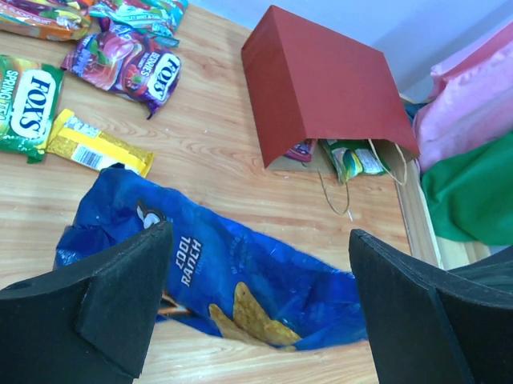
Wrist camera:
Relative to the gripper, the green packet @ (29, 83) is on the left.
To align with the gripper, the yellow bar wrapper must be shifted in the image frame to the right.
